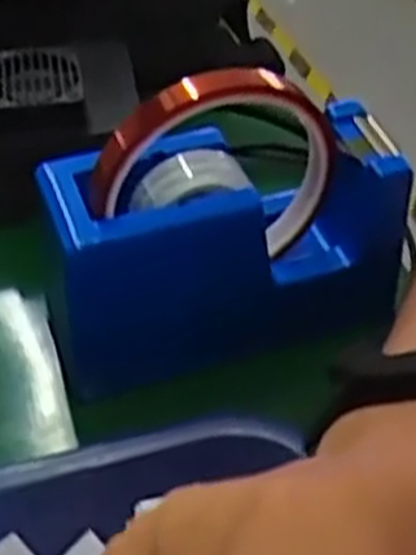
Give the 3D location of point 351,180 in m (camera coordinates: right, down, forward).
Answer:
(0.052, -0.035, 0.370)

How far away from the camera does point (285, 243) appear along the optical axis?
38.3 cm

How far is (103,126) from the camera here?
0.43 m

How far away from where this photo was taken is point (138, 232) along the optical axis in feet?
1.10

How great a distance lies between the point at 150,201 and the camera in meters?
0.35

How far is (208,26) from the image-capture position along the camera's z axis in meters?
0.56

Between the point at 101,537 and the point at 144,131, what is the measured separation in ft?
0.42

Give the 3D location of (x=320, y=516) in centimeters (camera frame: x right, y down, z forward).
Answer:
(1.9, 3.9, 17.0)

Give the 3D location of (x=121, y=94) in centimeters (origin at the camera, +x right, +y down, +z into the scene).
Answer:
(-3.8, -8.0, 44.3)

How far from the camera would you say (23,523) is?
316mm

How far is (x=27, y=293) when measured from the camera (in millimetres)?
486

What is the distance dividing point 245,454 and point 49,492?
6.2 centimetres

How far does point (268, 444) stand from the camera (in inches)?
12.88

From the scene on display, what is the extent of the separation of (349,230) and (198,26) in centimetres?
21.4

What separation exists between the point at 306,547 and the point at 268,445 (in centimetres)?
16.1

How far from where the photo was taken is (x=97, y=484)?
0.32m
